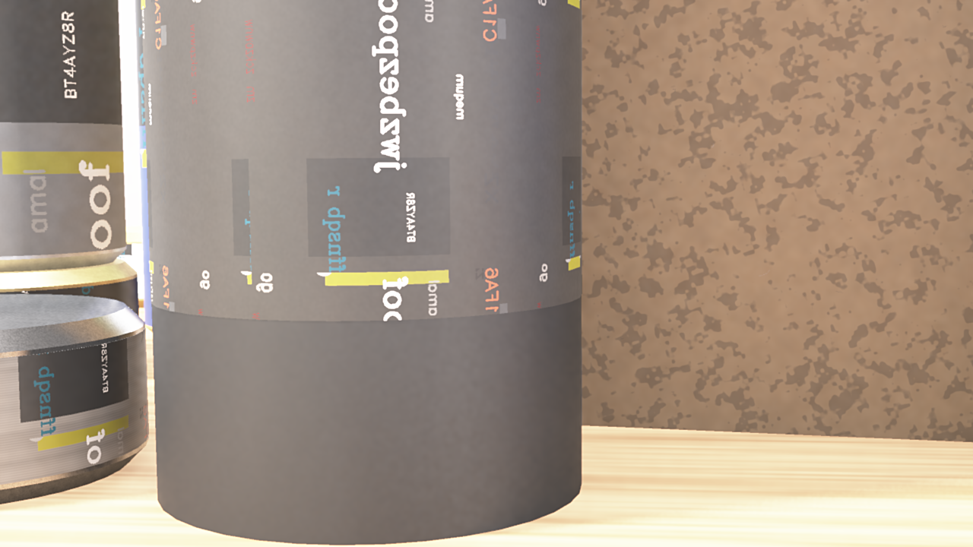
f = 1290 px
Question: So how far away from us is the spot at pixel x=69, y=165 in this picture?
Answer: 39.3 cm.

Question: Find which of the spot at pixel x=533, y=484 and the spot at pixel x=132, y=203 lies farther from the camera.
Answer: The spot at pixel x=132, y=203.

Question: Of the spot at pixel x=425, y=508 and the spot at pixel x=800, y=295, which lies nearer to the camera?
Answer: The spot at pixel x=425, y=508.

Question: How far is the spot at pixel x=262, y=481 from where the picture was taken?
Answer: 23.0 cm.

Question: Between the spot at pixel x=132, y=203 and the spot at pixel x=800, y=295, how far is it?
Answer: 316.0 cm.

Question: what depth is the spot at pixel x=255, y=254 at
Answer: 22.7 cm.

